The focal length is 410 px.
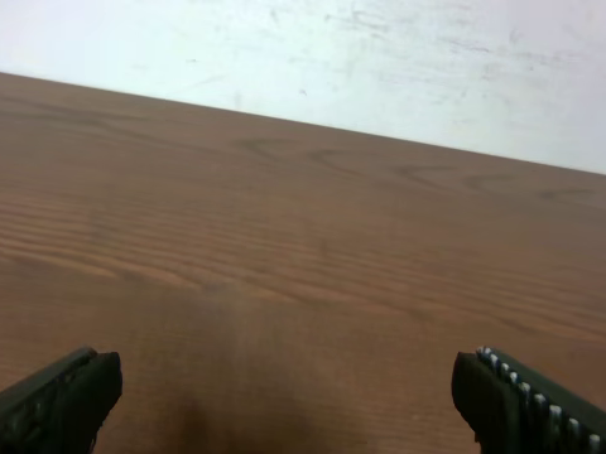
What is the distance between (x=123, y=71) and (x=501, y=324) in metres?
0.55

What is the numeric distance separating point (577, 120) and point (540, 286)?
337 millimetres

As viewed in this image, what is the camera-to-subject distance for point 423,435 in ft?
0.80

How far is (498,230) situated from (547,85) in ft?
0.83

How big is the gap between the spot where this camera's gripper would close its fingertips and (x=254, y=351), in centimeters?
18.3

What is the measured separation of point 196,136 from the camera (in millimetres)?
502

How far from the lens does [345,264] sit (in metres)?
0.36

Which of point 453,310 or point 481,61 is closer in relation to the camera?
point 453,310

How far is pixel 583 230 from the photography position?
48.8 centimetres

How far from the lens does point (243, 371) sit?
0.837 ft

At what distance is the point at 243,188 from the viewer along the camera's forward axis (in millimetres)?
425

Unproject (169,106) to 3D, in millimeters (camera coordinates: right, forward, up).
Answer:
(-183, 558, 166)

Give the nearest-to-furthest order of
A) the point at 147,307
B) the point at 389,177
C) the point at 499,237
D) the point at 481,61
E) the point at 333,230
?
the point at 147,307 < the point at 333,230 < the point at 499,237 < the point at 389,177 < the point at 481,61

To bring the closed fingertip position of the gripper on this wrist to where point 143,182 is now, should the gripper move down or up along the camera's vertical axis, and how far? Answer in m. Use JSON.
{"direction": "up", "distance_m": 0.078}

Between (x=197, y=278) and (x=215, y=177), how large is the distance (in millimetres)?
153

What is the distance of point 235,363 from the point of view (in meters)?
0.26

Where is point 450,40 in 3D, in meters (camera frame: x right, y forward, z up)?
(0.189, 0.532, 0.240)

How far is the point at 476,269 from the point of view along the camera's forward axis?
38.7 cm

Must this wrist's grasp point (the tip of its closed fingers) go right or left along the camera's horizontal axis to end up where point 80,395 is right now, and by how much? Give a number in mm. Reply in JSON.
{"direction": "left", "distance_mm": 42}

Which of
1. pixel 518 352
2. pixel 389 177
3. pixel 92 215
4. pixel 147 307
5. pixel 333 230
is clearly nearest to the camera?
pixel 147 307

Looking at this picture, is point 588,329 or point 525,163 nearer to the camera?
point 588,329

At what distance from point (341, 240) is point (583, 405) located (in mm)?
317

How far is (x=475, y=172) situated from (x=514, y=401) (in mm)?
535

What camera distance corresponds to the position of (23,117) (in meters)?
0.46

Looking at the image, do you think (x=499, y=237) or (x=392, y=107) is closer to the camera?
(x=499, y=237)

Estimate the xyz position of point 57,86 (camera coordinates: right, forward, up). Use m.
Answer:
(-0.339, 0.550, 0.194)

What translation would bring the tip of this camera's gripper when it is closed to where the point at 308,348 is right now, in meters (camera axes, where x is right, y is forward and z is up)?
(0.008, 0.184, -0.049)
